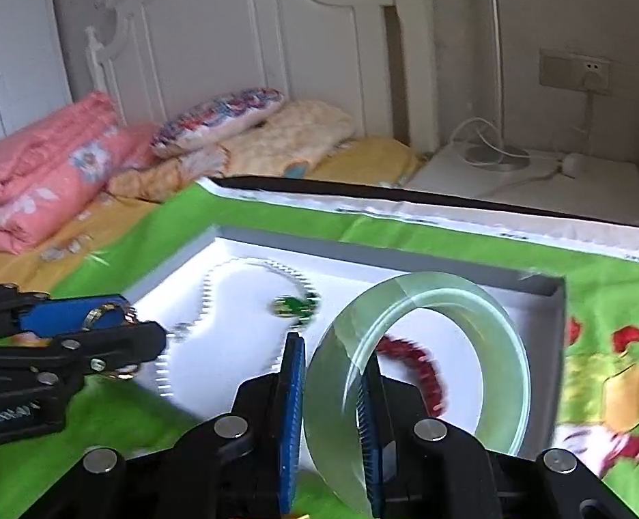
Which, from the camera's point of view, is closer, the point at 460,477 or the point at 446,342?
the point at 460,477

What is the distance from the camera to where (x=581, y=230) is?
33.6cm

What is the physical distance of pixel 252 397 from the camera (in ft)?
0.302

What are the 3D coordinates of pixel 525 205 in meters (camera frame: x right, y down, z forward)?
(0.371, -0.096, 0.691)

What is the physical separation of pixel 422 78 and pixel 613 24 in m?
0.504

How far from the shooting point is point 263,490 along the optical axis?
0.066 m

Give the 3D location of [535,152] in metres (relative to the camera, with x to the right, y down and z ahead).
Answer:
(0.519, -0.254, 0.893)

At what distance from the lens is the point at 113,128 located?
3.782 ft

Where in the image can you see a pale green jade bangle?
[461,313]

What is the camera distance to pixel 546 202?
689mm

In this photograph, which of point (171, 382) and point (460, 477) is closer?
point (460, 477)

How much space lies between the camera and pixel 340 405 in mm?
103

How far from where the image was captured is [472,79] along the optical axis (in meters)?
0.920

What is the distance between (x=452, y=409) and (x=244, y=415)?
16.2 cm

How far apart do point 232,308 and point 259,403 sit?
0.752 ft

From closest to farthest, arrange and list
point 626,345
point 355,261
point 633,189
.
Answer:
point 626,345 < point 355,261 < point 633,189

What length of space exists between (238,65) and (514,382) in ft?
4.334

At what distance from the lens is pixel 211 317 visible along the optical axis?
12.08 inches
